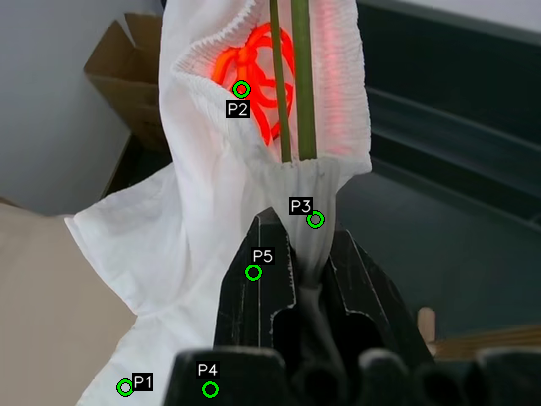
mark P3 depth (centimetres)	6.9
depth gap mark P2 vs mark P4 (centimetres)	8.3
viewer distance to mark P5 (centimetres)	6.6
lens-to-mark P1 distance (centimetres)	25.4
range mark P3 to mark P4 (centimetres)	3.6
